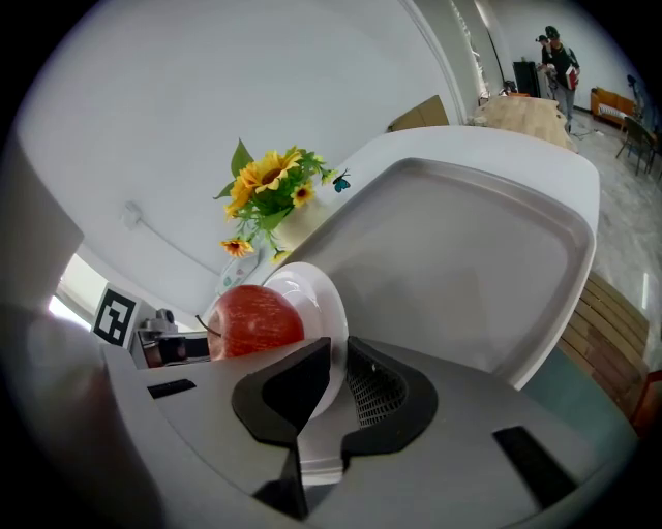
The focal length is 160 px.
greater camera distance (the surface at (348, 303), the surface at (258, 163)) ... the surface at (258, 163)
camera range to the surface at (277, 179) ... 7 inches
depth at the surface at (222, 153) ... 16 inches
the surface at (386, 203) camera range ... 8 inches
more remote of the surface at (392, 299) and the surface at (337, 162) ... the surface at (337, 162)
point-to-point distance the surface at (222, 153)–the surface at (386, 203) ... 24 inches
